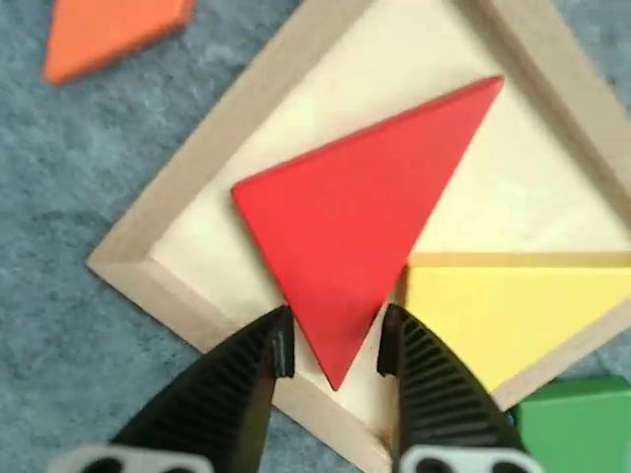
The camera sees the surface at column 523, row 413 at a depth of 5 in.
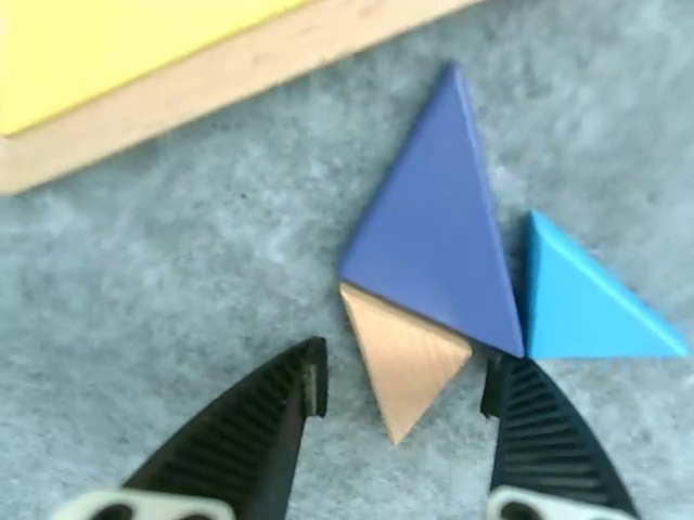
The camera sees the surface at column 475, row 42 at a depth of 3 in.
